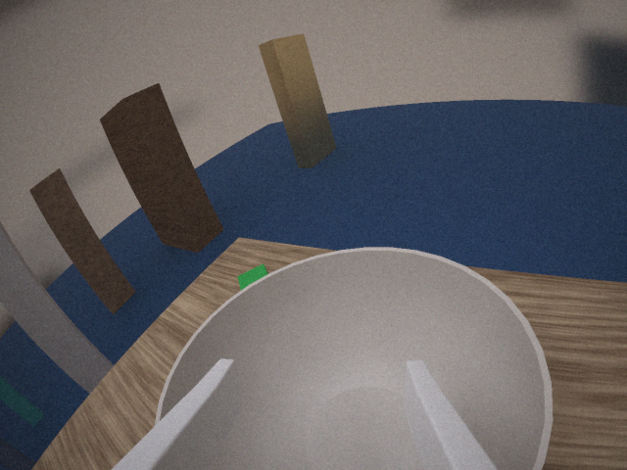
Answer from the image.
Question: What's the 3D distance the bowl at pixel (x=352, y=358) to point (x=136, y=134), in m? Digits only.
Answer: 2.148

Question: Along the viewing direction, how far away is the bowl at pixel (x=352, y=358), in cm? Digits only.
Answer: 19.3

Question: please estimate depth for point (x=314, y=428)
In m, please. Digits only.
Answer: 0.167

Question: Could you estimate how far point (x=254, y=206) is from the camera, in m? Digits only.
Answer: 2.694

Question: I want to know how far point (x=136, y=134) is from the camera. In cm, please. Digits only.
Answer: 180.0

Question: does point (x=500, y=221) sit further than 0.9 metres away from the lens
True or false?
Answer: True.

